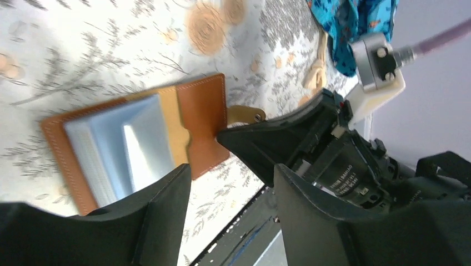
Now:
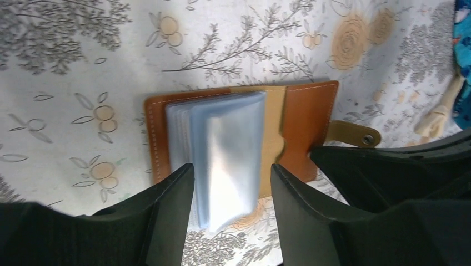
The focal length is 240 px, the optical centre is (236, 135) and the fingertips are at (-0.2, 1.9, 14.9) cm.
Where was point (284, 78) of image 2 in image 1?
[152, 78]
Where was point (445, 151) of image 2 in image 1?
[300, 114]
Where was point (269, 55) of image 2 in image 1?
[128, 61]
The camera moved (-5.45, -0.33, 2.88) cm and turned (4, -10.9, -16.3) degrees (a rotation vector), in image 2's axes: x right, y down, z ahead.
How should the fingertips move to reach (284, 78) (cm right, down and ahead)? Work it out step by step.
Same point in image 1: (152, 78)
Lens distortion: small
With the camera's turn undone = (152, 78) rotated by (-4, 10.9, 16.3) degrees = (217, 83)
Parallax in x = 217 - 284 = -67 px
Pixels from centre = 217 - 236 = -19 px
Depth = (focal length · move right - pixels from centre · move ahead) / parallax = (240 · (-5.45) - (-19) · 2.88) / (-67) = (-1308 - (-54.72)) / (-67) = -1253.28 / (-67) = 18.7 cm
Right of the camera = (x - centre x) · depth / focal length = (284 - 236) · 18.7 / 240 = 3.7 cm
Down from the camera = (y - centre y) · depth / focal length = (78 - 135) · 18.7 / 240 = -4.4 cm
Offset = (right, down, depth) - fingertips = (3.7, -4.4, 18.7) - (-0.2, 1.9, 14.9) = (3.9, -6.3, 3.8) cm
Between the fingers? no
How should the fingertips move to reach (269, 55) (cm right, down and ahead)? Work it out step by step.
Same point in image 1: (128, 61)
Lens distortion: small
With the camera's turn undone = (128, 61) rotated by (-4, 10.9, 16.3) degrees = (201, 63)
Parallax in x = 201 - 269 = -68 px
Pixels from centre = 201 - 236 = -35 px
Depth = (focal length · move right - pixels from centre · move ahead) / parallax = (240 · (-5.45) - (-35) · 2.88) / (-68) = (-1308 - (-100.8)) / (-68) = -1207.2 / (-68) = 17.8 cm
Right of the camera = (x - centre x) · depth / focal length = (269 - 236) · 17.8 / 240 = 2.4 cm
Down from the camera = (y - centre y) · depth / focal length = (55 - 135) · 17.8 / 240 = -5.9 cm
Offset = (right, down, depth) - fingertips = (2.4, -5.9, 17.8) - (-0.2, 1.9, 14.9) = (2.6, -7.8, 2.9) cm
Between the fingers? no
